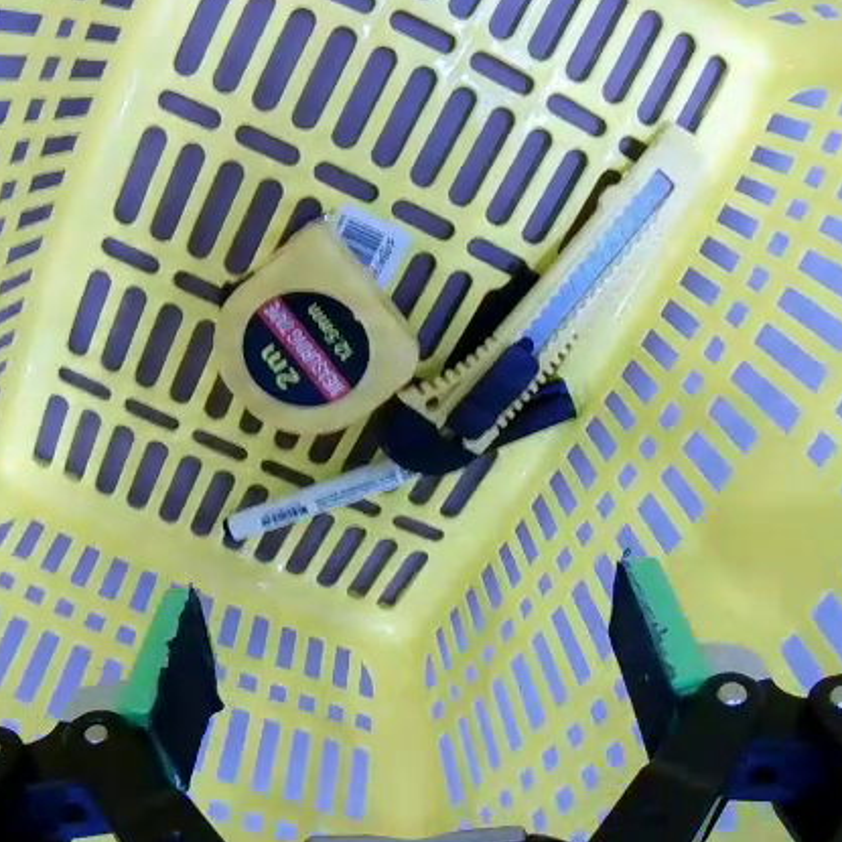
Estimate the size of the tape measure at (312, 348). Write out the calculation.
Real span ≈ 5.7 cm
Edge pixels: (253, 274), (366, 414)
Span in pixels = sqrt((366 - 253)^2 + (414 - 274)^2) = 180 px
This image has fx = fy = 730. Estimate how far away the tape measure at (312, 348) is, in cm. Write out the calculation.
Distance from the camera = focal length * real span / span in pixels = 730 * 5.7 / 180 = 23.1 cm
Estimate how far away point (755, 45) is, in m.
0.20
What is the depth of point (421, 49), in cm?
21.1
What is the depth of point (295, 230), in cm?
23.5
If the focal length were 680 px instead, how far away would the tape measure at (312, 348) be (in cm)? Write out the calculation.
Distance from the camera = focal length * real span / span in pixels = 680 * 5.7 / 180 = 21.5 cm
